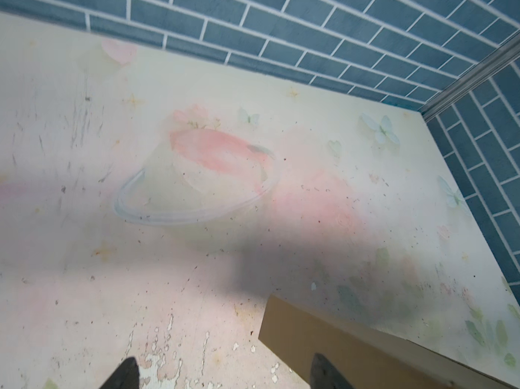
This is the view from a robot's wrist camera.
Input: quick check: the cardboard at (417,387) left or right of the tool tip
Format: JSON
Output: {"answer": "right"}
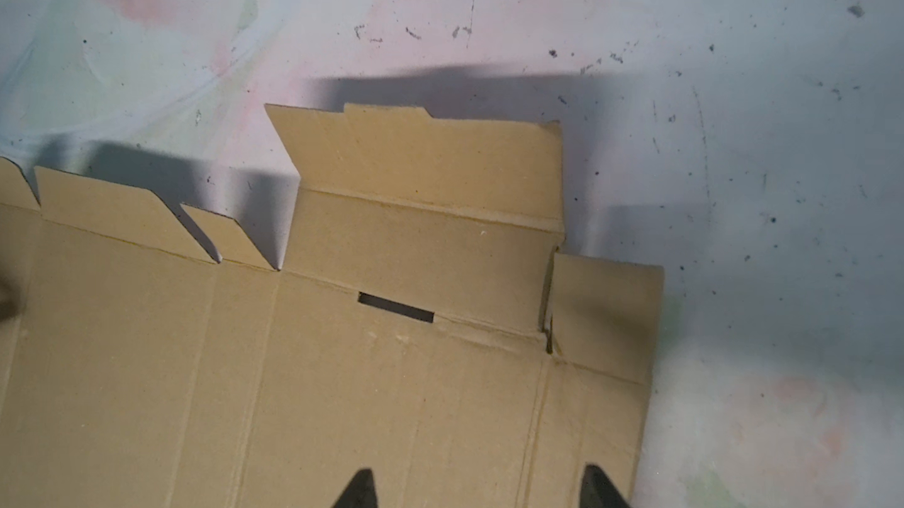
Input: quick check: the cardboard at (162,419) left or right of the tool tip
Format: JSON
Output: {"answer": "left"}
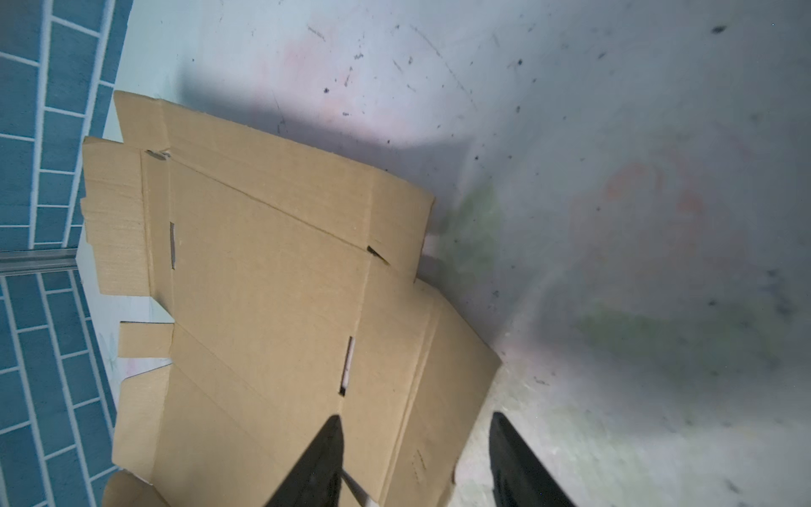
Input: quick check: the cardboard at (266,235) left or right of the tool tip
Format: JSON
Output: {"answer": "left"}
